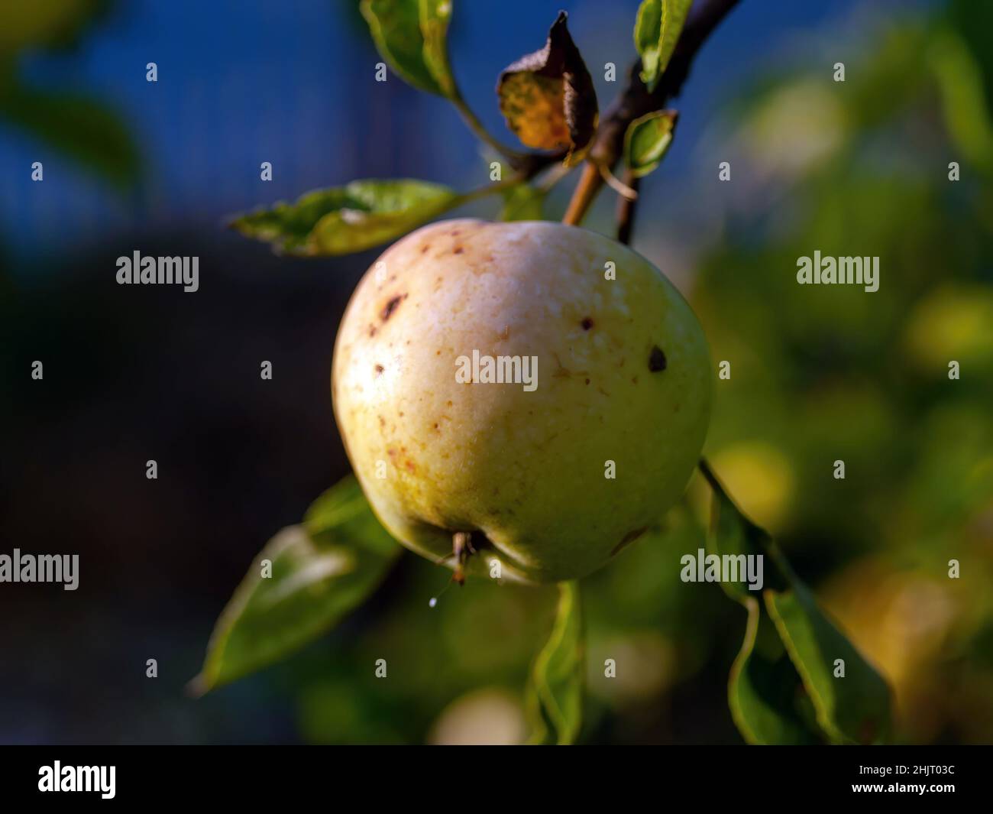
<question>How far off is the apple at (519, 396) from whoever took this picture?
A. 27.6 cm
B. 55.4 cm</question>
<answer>A.</answer>
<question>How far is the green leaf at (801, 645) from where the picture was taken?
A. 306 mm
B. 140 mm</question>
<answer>A.</answer>
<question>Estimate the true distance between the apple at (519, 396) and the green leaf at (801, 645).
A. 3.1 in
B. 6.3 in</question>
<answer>A.</answer>
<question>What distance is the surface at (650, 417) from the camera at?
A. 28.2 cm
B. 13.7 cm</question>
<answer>A.</answer>
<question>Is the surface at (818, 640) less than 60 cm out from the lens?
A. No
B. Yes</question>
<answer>B.</answer>
